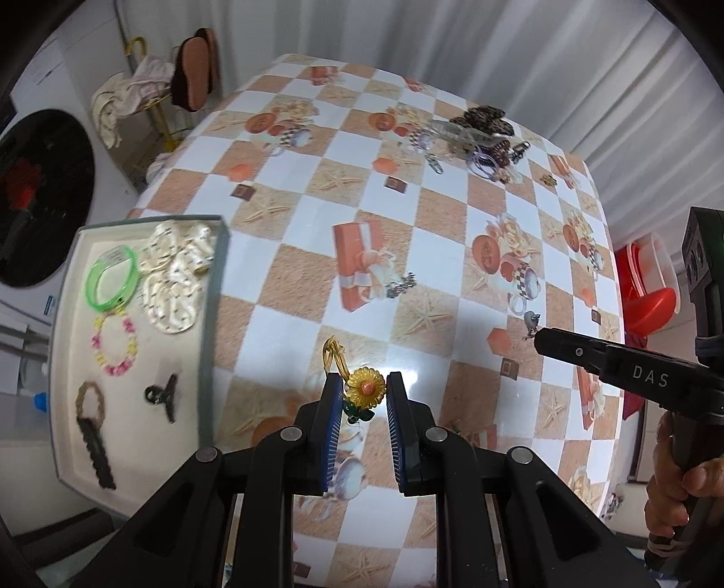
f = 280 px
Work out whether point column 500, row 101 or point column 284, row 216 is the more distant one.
point column 500, row 101
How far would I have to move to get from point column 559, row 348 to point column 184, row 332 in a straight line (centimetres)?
29.8
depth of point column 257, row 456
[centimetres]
6.3
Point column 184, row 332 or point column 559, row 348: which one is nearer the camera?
point column 559, row 348
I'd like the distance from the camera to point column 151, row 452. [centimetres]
17.7
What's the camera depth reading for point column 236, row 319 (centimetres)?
23.5
